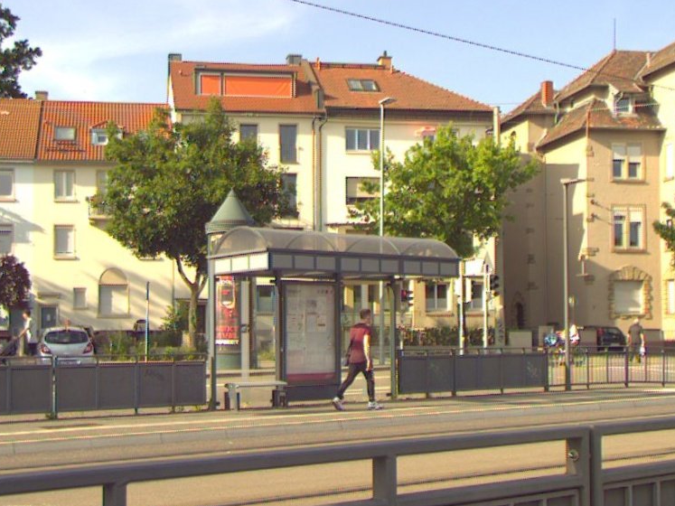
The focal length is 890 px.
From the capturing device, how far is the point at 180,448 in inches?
415

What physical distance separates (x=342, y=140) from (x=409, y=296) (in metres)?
9.38

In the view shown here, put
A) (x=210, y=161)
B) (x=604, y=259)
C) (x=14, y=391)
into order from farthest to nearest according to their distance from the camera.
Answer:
1. (x=604, y=259)
2. (x=210, y=161)
3. (x=14, y=391)

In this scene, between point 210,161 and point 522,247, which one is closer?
point 210,161

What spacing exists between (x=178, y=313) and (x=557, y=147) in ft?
88.4

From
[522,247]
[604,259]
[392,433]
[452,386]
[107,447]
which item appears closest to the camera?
[107,447]

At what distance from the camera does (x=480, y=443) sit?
450 inches

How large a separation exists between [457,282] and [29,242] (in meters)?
22.4

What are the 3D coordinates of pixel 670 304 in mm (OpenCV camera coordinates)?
(18537, 2935, 53562)

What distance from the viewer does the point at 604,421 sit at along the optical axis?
14.1 meters

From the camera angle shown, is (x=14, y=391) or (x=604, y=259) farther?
(x=604, y=259)

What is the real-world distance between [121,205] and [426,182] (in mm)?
14289

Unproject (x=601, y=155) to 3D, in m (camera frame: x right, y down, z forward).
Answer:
(15.02, -5.35, 54.73)

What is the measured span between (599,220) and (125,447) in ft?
155

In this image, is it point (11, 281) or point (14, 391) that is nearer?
point (14, 391)

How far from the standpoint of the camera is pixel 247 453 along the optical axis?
1023 centimetres

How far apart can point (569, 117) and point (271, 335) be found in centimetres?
4253

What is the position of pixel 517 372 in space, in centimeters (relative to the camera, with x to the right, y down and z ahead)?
(386, 255, 2015)

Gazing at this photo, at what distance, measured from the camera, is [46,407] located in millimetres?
13349

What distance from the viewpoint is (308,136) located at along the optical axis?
50333 mm

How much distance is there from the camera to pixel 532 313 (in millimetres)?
58511

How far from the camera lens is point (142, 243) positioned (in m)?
39.3

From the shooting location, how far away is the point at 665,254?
1923 inches
